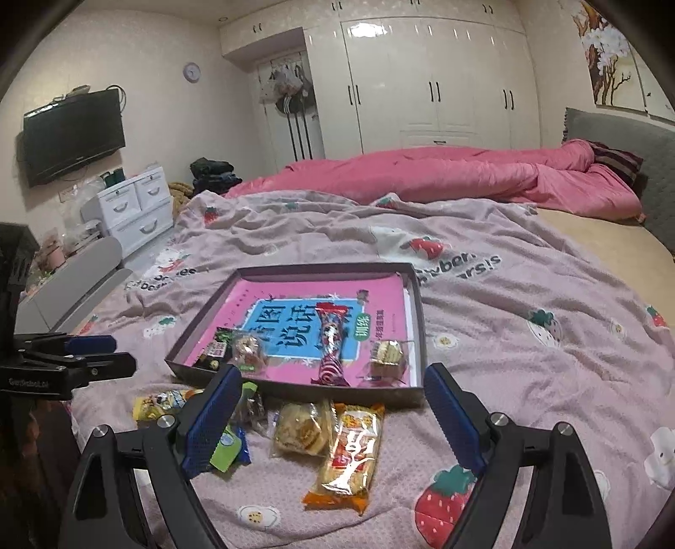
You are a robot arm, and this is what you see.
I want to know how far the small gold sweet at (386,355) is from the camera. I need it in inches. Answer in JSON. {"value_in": 9.8}
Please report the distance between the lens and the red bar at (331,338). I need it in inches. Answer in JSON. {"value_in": 10.6}
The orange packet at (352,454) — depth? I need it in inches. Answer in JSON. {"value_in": 6.8}
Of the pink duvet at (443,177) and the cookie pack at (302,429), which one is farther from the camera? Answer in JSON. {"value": "pink duvet"}
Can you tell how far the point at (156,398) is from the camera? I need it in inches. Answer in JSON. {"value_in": 9.0}
